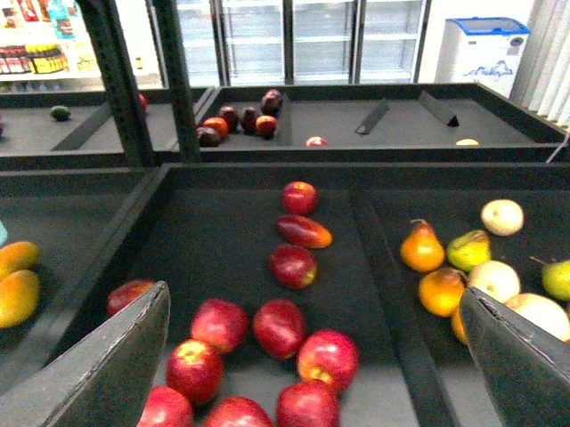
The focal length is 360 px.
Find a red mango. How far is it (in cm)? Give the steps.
Position in the image: (303, 230)
Edge pixels: (275, 224), (332, 239)
Apparent size = sqrt((332 - 275)^2 + (239 - 224)^2) = 59 px
True size: about 12.9 cm
Distance = focal length * true size / apparent size = 360 * 12.9 / 59 = 78.7 cm
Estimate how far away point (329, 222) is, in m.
0.847
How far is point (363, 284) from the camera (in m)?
0.678
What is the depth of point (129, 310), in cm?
8.4
